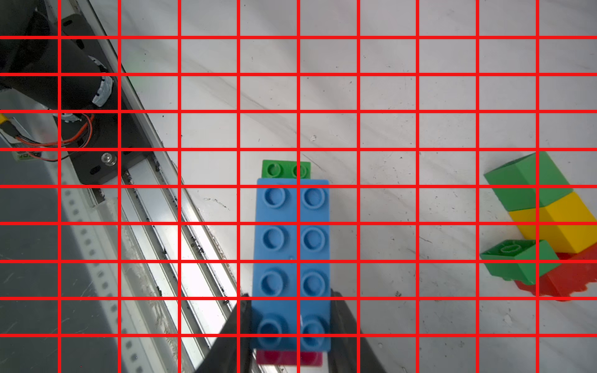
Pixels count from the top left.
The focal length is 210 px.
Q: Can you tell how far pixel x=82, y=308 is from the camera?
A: 184 mm
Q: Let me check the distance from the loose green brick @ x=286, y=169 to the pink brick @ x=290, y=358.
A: 89 mm
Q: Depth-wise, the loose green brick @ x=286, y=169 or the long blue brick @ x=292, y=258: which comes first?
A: the long blue brick
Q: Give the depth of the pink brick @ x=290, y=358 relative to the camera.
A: 84 mm
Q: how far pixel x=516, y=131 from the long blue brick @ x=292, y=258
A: 292 mm
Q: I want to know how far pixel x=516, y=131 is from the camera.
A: 225 mm
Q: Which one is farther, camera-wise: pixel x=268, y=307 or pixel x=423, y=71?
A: pixel x=423, y=71
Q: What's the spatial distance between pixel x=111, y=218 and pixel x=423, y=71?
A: 363 mm
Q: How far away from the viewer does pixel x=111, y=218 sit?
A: 202 mm
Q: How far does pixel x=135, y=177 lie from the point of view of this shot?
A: 214 mm
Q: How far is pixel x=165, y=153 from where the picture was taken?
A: 220 mm
